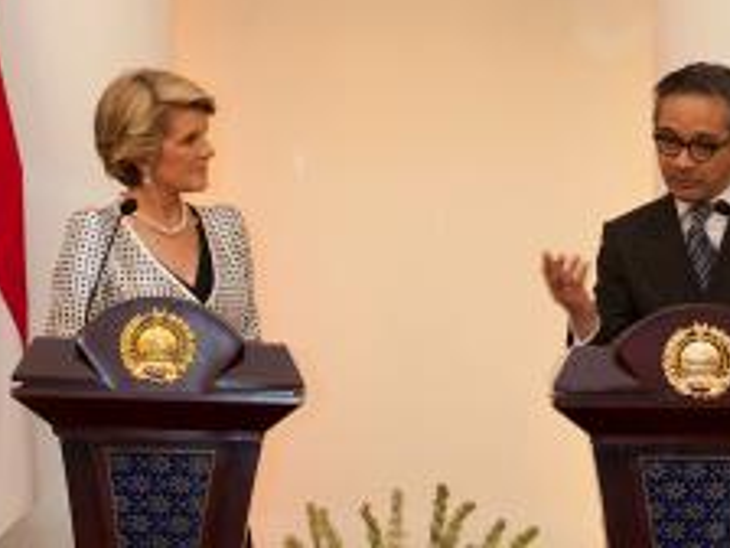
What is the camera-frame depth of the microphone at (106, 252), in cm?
1152.1
